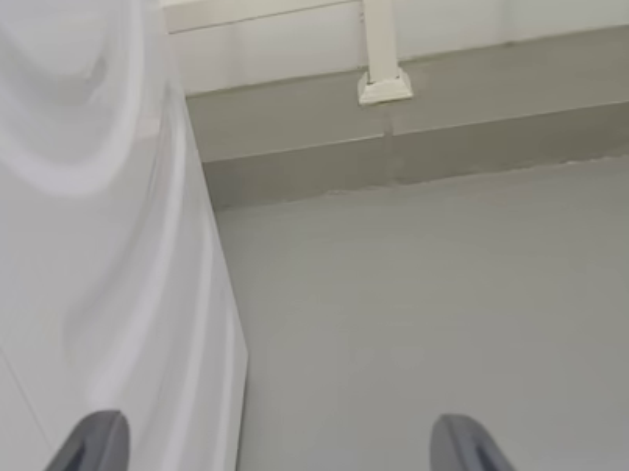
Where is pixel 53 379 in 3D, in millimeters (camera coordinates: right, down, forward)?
(-107, 60, 301)

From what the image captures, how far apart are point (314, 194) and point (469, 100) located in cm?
23.4

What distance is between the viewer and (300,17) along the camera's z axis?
1054 millimetres

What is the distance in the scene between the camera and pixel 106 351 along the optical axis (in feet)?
1.190

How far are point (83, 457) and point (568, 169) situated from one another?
0.962 meters

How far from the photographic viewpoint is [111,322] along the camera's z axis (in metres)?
0.373

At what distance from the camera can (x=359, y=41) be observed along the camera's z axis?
1071 mm

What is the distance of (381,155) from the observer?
3.228 feet

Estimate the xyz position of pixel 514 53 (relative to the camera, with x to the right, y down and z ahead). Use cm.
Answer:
(27.8, -25.0, 111.9)

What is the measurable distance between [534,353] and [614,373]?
70 millimetres

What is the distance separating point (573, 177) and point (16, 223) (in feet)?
2.651

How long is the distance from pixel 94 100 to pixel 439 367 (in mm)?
439

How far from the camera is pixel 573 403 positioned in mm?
646

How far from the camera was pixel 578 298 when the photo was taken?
0.769 metres

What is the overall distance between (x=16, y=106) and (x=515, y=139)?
2.561ft

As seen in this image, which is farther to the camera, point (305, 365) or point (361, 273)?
point (361, 273)

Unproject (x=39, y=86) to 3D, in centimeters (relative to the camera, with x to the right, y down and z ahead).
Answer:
(-11.9, -6.3, 32.6)

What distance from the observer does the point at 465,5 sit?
1.099 metres

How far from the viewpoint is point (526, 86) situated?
40.47 inches
